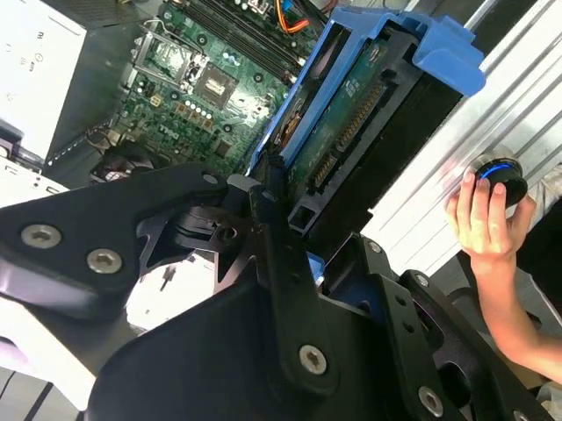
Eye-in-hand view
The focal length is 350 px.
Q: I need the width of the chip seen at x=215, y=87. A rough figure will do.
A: about 0.04 m
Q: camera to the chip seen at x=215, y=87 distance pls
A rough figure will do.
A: about 0.42 m
